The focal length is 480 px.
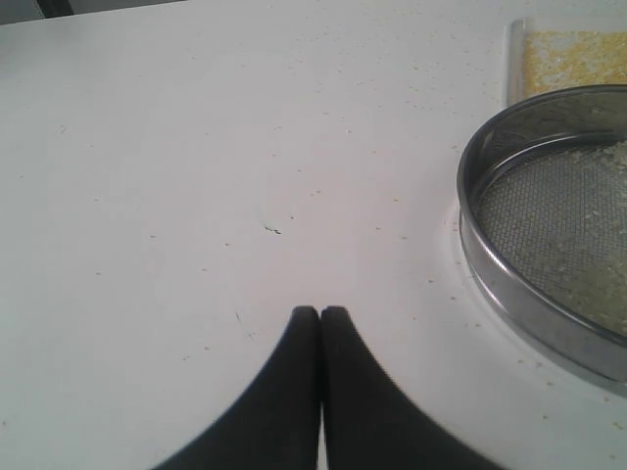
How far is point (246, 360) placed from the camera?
25.9cm

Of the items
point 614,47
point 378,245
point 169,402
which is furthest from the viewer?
point 614,47

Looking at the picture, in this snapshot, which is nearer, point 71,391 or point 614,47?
point 71,391

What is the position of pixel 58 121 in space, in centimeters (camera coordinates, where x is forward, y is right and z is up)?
(45.8, -23.9, 8.6)

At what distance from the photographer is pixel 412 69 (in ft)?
1.50

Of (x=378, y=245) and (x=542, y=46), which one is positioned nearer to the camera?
(x=378, y=245)

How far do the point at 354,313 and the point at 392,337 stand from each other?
0.03 m

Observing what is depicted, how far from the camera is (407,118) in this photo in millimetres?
405

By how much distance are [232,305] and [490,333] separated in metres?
0.14

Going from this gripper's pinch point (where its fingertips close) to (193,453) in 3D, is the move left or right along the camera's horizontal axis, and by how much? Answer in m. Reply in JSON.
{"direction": "left", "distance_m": 0.017}

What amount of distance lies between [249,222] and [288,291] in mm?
68

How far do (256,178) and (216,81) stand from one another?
162 mm

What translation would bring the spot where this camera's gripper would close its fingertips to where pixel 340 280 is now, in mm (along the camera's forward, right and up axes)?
(171, 16, -9)

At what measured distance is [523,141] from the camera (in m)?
0.33

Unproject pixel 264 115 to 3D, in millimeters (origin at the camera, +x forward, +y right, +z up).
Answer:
(430, -43, 88)

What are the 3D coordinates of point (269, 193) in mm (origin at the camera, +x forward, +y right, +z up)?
(356, -31, 15)

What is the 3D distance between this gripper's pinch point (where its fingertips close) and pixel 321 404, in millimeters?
27

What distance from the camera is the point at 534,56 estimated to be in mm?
445

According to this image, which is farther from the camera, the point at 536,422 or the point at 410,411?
the point at 536,422

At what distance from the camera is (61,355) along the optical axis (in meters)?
0.27

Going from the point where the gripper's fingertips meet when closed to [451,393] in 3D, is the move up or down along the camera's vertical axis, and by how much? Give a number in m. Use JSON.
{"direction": "down", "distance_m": 0.055}

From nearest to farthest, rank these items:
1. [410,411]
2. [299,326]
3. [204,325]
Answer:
[410,411]
[299,326]
[204,325]

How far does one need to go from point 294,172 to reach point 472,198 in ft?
0.43

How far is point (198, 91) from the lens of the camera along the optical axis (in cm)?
47.1

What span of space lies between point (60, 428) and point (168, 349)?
0.202 ft

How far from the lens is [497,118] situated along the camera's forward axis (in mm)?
306

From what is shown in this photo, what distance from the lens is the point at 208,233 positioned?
1.090 feet
